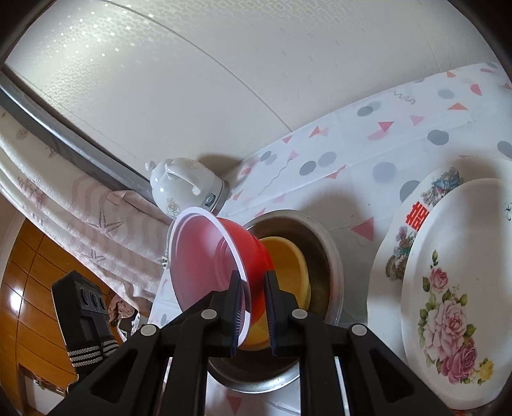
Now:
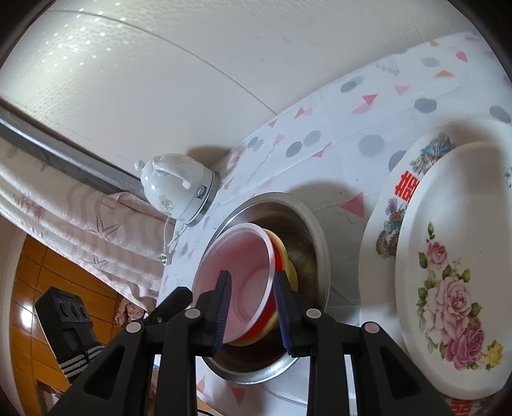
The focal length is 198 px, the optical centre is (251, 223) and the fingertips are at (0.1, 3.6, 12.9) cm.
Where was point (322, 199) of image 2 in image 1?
[334, 220]
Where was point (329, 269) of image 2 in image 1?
[342, 287]
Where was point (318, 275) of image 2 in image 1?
[331, 292]
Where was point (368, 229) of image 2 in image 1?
[379, 253]
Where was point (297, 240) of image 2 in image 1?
[309, 258]
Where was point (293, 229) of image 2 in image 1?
[307, 247]
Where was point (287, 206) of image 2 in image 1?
[304, 225]
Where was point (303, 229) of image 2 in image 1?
[317, 248]
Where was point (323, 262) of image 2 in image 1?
[337, 281]
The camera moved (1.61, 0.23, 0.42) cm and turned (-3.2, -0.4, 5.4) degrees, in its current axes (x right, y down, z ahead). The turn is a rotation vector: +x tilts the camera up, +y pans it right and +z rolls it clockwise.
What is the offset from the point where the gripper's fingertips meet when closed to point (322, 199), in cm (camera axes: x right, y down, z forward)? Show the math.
Match in image 1: (334, 220)
Lens distortion: too large to triangulate
Estimated depth ≈ 19.7 cm
Right of the camera ≈ 7.4 cm
Down from the camera ≈ -2.5 cm
Offset = (right, down, depth) − fingertips = (7.4, -2.5, 19.7) − (0.1, 3.6, 12.9) = (7.3, -6.1, 6.8) cm
Between the fingers? no
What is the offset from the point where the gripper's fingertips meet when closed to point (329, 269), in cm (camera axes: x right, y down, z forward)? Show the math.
Match in image 1: (342, 287)
Lens distortion: too large to triangulate
Estimated depth ≈ 11.2 cm
Right of the camera ≈ 4.8 cm
Down from the camera ≈ 2.8 cm
Offset = (right, down, depth) − fingertips = (4.8, 2.8, 11.2) − (0.1, 3.6, 12.9) = (4.7, -0.8, -1.7) cm
Between the fingers? maybe
